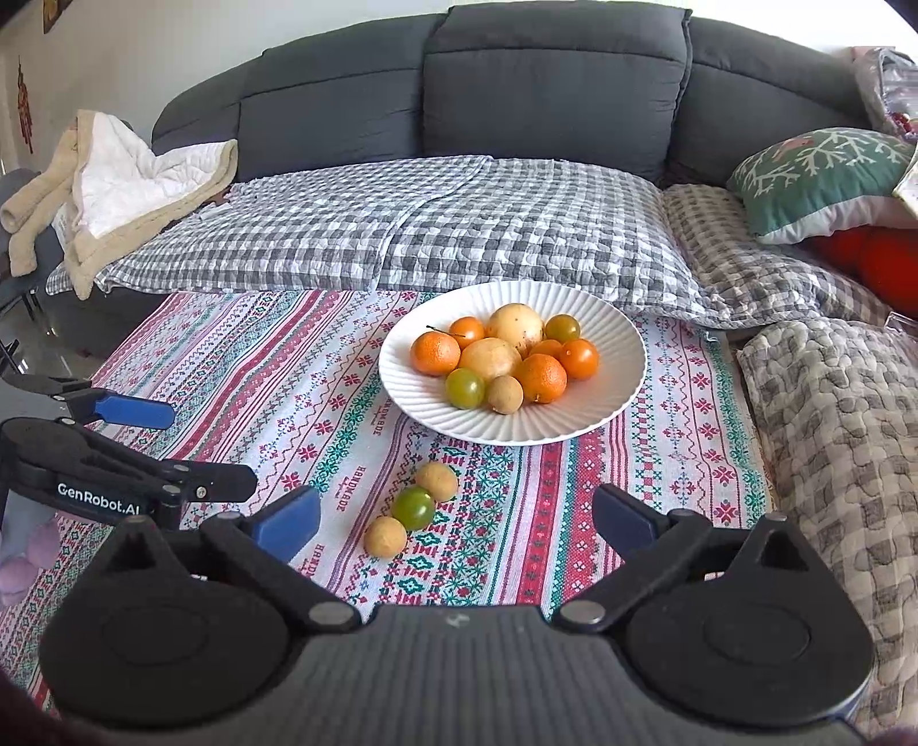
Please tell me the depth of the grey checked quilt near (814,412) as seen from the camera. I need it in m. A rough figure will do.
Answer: 0.24 metres
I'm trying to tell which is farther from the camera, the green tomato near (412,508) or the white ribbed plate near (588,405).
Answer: The white ribbed plate
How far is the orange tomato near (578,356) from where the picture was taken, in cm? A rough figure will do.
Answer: 31 centimetres
